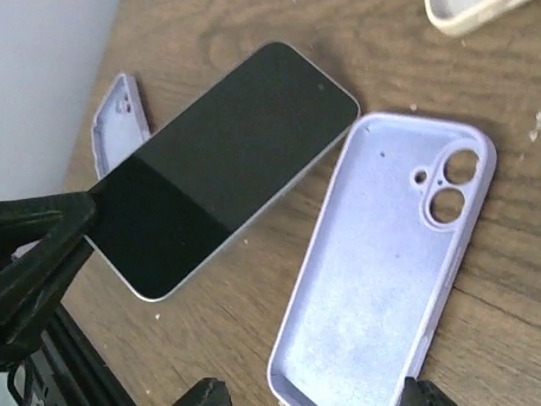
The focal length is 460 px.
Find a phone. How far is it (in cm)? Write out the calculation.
Pixel: (251, 136)
Endpoints: (108, 261), (321, 71)
Apparent size = sqrt((321 - 108)^2 + (261 - 71)^2) = 285 px
True size ≈ 14.4 cm
Distance = focal length * true size / apparent size = 460 * 14.4 / 285 = 23.2 cm
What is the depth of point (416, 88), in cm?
22.4
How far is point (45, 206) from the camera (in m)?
0.218
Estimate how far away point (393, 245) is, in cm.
21.6
